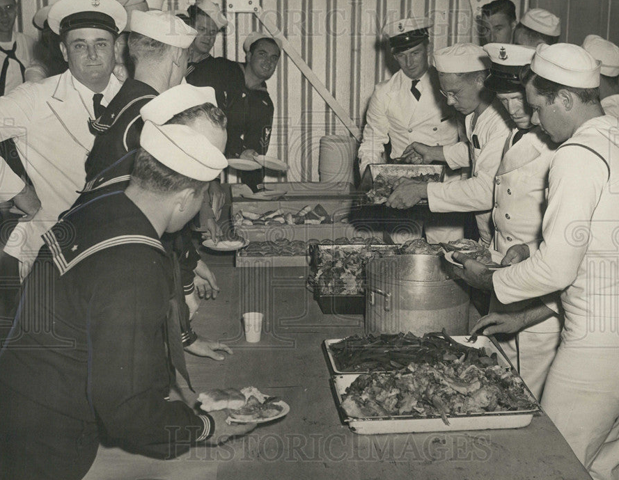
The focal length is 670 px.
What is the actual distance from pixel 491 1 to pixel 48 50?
4.05m

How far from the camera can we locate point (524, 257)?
2729 mm

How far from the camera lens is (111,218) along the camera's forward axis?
1994 mm

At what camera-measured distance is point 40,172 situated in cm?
267

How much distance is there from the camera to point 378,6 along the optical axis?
18.8ft

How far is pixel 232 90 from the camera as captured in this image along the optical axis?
5.19 m

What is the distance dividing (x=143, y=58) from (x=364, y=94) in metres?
3.55

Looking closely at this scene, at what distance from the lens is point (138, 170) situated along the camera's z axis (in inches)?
80.7

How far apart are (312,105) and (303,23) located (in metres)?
0.70

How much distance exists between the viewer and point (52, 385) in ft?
6.71

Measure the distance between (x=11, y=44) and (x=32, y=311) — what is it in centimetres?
174

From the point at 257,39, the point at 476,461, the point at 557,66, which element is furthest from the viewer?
the point at 257,39

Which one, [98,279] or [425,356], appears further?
[425,356]

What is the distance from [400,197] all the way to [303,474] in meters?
2.10

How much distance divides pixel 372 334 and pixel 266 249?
51.3 inches

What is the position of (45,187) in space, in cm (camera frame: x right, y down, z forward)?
(-104, -21, 265)

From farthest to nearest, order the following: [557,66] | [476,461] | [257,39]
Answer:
[257,39]
[557,66]
[476,461]

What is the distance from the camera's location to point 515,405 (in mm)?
1958

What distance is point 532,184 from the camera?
2936 mm

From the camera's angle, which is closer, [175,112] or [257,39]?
[175,112]

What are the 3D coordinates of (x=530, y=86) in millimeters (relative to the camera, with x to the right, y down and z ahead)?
(772, -535, 2325)

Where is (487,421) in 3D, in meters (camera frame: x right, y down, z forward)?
(0.50, 0.51, 1.89)

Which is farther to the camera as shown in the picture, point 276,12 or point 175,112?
point 276,12
